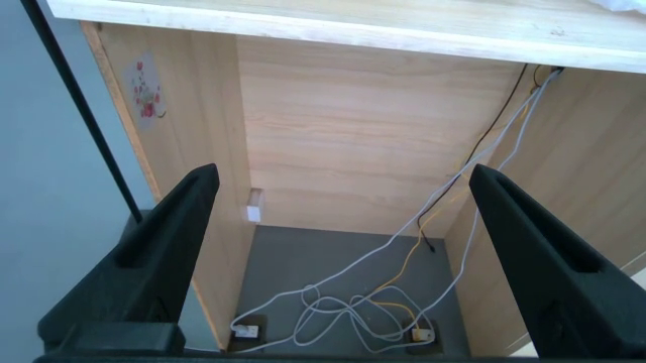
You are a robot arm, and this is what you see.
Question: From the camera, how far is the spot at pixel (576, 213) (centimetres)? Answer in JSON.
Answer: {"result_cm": 72.6}

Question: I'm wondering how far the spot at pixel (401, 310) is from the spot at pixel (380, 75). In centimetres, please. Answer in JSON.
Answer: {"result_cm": 77.7}

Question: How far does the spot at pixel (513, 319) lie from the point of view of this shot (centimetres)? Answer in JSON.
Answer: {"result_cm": 90.7}

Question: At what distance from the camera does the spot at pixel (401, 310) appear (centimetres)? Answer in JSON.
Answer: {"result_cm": 116.8}

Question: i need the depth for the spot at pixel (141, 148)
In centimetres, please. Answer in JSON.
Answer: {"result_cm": 39.5}

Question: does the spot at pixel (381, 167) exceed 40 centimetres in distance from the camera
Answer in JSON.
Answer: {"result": true}

